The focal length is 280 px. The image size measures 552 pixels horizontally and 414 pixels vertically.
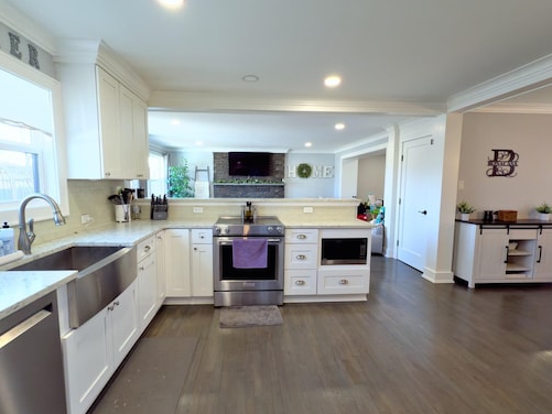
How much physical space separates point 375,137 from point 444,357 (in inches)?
203

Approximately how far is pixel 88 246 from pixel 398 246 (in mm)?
4746

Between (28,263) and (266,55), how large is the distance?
2.29 meters

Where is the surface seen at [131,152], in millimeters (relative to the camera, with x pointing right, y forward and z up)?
(-1519, 2877, 566)

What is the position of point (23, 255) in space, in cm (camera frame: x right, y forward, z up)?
(-151, 160, -29)

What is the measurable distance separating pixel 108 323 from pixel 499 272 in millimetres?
4518

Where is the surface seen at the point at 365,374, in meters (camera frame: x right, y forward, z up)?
(0.64, 2.05, -1.22)

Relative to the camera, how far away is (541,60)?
2556mm

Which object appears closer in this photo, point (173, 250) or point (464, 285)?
point (173, 250)

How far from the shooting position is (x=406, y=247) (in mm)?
4861

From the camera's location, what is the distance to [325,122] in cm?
517

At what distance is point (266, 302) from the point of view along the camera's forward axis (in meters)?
3.10

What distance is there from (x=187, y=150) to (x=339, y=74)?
7.02 meters

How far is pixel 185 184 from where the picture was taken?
865 cm

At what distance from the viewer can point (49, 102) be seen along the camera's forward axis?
83.3 inches

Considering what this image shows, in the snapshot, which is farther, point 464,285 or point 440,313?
point 464,285

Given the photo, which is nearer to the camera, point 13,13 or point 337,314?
point 13,13

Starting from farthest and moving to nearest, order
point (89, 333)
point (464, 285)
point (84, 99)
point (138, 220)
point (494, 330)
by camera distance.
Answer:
point (464, 285), point (138, 220), point (494, 330), point (84, 99), point (89, 333)

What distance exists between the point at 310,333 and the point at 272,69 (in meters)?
2.51

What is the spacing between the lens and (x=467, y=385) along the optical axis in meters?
1.97

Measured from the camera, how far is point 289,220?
136 inches

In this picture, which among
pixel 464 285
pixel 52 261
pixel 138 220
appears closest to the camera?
pixel 52 261

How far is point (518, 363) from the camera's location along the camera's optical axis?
2235 mm
